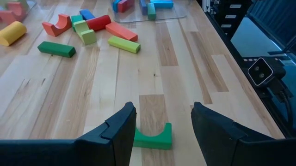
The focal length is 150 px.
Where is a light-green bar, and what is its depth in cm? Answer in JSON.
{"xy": [123, 45], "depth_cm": 34.5}
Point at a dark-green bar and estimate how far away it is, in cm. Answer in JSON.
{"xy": [57, 48], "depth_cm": 32.3}
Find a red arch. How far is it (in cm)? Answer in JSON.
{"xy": [57, 25], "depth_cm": 37.7}
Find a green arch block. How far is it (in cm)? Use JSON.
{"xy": [152, 138], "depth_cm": 19.8}
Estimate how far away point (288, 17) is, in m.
1.767
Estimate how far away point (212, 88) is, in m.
0.294
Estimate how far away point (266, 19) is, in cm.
206.0
